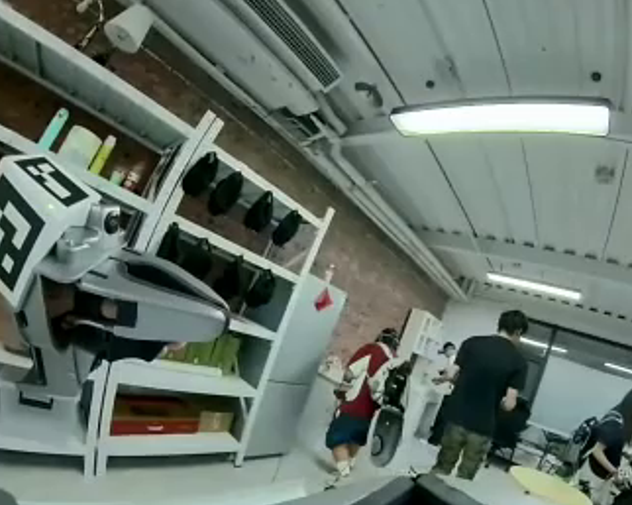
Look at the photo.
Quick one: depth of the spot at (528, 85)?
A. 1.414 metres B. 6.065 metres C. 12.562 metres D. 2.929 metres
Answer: A
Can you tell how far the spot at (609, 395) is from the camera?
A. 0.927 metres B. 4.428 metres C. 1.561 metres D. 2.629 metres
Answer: D
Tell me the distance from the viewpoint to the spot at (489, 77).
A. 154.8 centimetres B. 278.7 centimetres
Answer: A
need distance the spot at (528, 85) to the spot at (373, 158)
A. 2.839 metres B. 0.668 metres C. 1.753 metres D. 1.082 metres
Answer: C
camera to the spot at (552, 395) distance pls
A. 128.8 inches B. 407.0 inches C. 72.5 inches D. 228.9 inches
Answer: A
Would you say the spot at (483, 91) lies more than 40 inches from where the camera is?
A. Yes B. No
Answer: A
